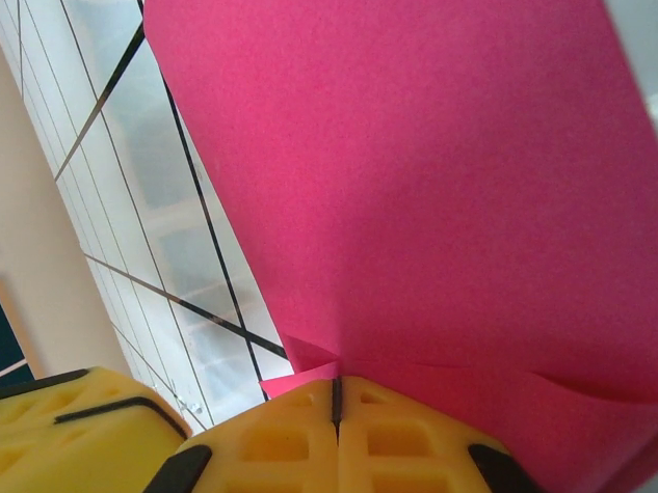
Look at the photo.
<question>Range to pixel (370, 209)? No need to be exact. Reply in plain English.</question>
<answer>The camera is separated from pixel (370, 209) by 3 inches.</answer>
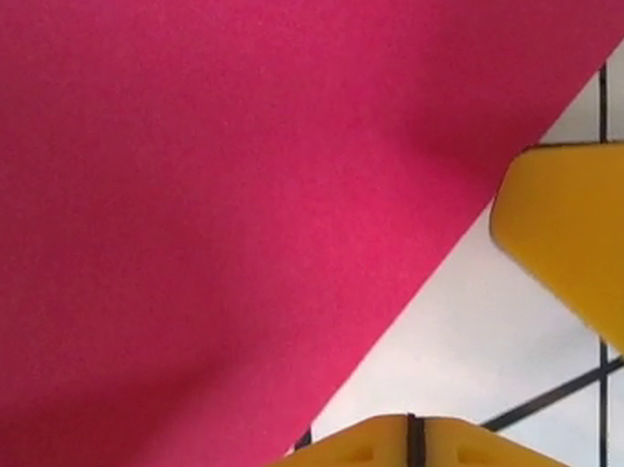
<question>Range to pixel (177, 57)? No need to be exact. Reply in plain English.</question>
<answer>The camera is separated from pixel (177, 57) by 4 inches.</answer>
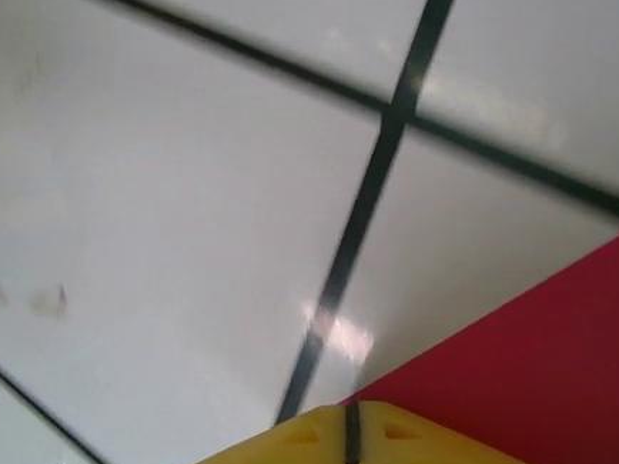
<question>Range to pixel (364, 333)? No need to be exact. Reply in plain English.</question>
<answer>The camera is separated from pixel (364, 333) by 4 inches.</answer>
